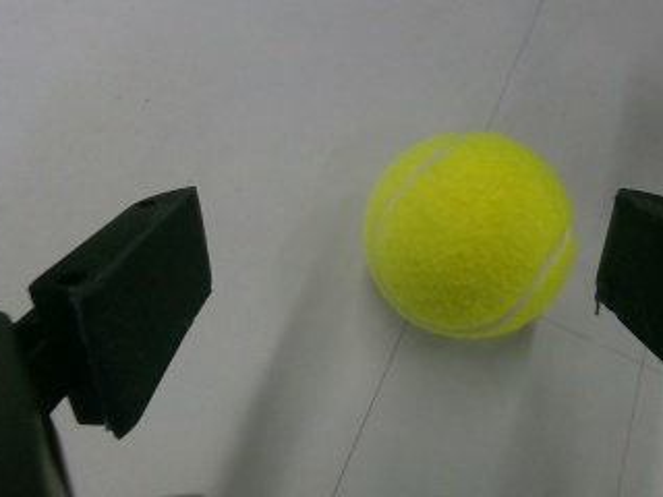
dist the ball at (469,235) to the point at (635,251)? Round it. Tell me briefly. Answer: The ball at (469,235) and the point at (635,251) sit about 4 centimeters from each other.
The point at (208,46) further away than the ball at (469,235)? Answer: Yep.
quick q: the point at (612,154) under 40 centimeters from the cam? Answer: Yep.
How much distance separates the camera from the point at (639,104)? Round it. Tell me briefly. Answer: In this image, the depth of the point at (639,104) is roughly 22 centimeters.
